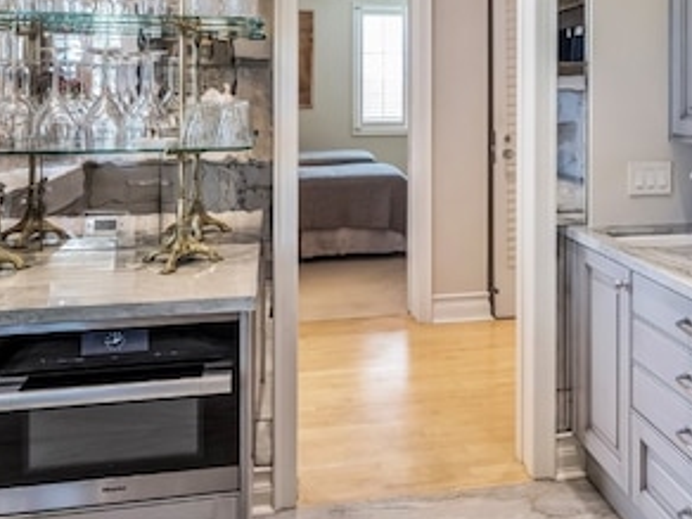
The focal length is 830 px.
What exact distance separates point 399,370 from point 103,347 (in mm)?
2337

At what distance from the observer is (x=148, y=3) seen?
246 cm

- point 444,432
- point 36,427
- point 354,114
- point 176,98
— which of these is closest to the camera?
point 36,427

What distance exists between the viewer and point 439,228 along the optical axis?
4960 mm

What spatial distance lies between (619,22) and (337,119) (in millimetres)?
7221

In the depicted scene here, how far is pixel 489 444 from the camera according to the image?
3.31 metres

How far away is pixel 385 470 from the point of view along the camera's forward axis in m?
3.13

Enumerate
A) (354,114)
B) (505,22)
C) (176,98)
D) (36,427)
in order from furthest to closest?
(354,114) > (505,22) > (176,98) > (36,427)

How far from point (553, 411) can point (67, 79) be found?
1944mm

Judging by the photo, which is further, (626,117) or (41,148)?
(626,117)

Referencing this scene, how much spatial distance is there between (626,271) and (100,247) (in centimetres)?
158

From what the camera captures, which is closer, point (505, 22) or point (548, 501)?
point (548, 501)

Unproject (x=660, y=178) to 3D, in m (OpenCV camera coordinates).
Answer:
(1.11, -0.28, 2.85)

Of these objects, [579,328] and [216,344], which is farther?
[579,328]

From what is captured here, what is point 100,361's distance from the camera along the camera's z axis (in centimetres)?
205

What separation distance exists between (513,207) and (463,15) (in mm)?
1187

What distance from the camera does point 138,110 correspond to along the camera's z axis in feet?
7.91

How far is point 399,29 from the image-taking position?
9881 mm

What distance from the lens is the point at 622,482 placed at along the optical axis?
2561 mm

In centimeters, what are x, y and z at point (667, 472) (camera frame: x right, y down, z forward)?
(88, 58, 227)

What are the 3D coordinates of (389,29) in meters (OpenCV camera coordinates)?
(0.54, -2.78, 9.85)

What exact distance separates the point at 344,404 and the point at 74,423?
1.88 metres

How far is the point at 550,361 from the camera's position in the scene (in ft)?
9.63
